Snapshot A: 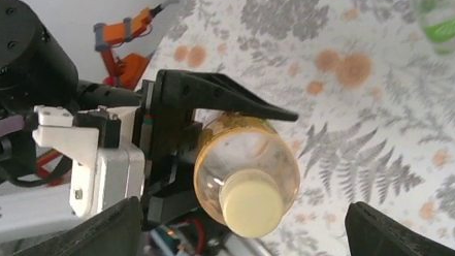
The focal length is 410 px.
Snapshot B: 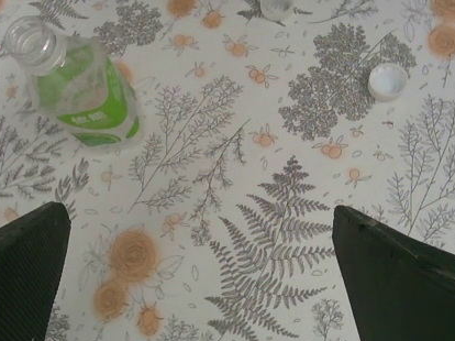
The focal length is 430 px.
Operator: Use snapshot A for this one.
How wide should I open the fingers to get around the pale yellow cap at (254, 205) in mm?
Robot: 29
